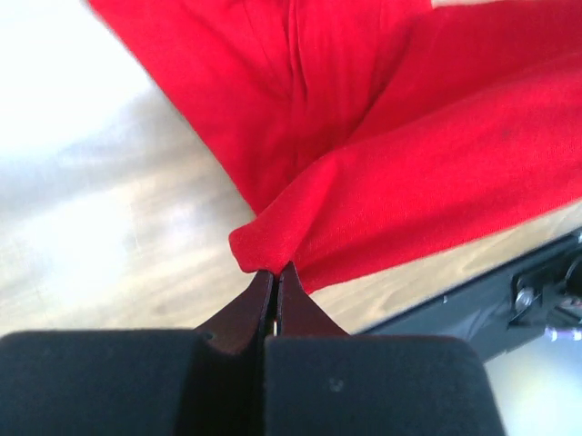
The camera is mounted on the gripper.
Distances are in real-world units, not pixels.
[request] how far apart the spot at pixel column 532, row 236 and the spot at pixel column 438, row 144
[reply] Around 34.6 cm.
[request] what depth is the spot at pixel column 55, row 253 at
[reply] Around 25.1 cm.
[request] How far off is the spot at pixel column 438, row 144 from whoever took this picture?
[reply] Around 14.9 cm.
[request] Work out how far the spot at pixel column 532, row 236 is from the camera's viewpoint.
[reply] Around 41.2 cm.
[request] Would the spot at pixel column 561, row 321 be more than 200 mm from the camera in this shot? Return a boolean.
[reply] True
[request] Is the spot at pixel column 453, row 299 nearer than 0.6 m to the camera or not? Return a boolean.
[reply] True
